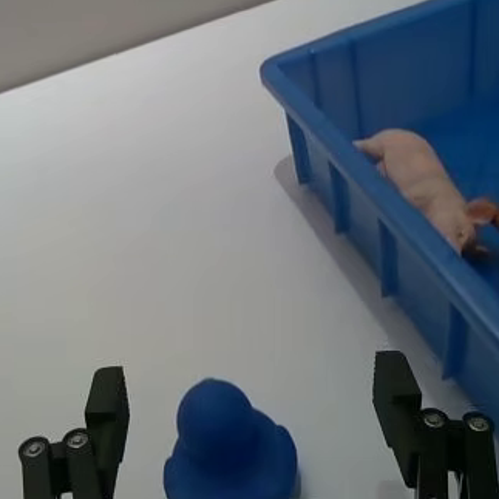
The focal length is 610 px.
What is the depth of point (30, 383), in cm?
27.2
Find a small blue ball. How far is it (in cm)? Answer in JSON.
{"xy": [229, 447], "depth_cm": 18.8}
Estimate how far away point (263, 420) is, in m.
0.207
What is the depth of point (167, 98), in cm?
44.2
